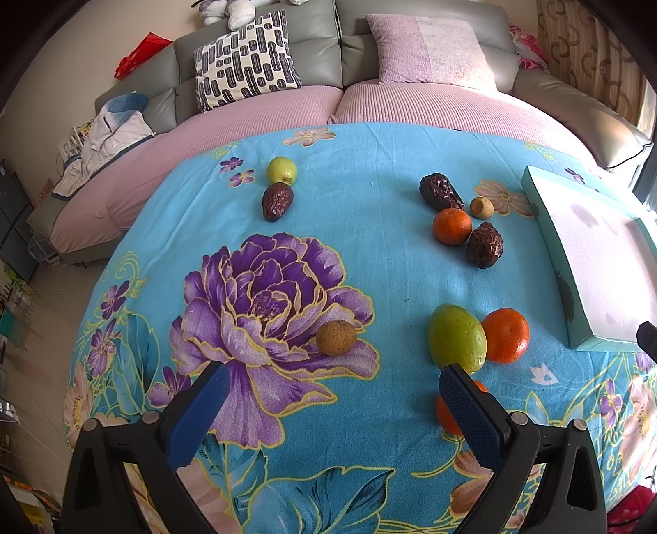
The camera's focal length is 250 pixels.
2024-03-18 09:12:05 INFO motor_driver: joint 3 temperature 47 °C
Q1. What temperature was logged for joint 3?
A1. 47 °C

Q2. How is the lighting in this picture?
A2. Bright and fairly even.

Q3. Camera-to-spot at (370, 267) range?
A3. 20.4 cm

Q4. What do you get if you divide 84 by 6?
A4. Dividing 84 by 6 gives 14.

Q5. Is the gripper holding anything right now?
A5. No, its jaws are open and nothing is held between them.

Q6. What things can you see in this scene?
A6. There are orange, green and brown fruits and a teal-edged box on a blue floral cloth, with a grey sofa and cushions behind.

